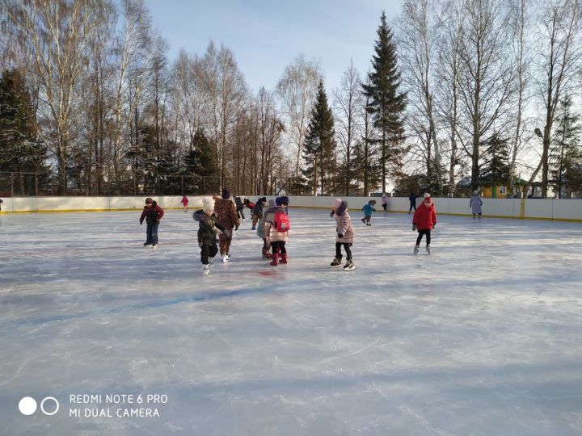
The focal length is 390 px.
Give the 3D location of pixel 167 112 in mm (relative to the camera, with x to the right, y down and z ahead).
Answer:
(-11163, -9552, 35250)

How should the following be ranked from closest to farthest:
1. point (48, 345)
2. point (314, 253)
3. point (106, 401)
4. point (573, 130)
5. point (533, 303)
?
point (106, 401) < point (48, 345) < point (533, 303) < point (314, 253) < point (573, 130)

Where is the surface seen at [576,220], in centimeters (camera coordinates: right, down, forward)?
(1199, 8, 1633)

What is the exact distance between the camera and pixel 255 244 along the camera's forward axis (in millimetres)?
9852

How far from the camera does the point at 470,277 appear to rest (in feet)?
19.7

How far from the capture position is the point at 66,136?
24.7 metres

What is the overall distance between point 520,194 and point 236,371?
79.5ft

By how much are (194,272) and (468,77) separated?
873 inches

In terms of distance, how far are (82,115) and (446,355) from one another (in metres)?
29.3

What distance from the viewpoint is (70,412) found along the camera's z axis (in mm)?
2297

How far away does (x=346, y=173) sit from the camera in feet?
111

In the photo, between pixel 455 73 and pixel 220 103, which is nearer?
pixel 455 73

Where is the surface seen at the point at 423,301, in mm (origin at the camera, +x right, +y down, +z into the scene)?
(1582, 1002, 4660)

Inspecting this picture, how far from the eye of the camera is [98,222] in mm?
16641

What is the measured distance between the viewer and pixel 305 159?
36.9 meters

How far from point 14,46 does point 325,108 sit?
75.9 feet

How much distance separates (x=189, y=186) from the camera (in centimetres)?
3122

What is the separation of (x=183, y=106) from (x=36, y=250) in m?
27.1

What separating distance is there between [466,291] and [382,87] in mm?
28006

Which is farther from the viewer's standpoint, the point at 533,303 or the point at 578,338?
the point at 533,303

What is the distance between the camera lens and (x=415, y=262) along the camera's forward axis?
24.0 feet

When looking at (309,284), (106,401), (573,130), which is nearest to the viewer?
(106,401)

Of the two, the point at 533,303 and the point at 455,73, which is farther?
the point at 455,73
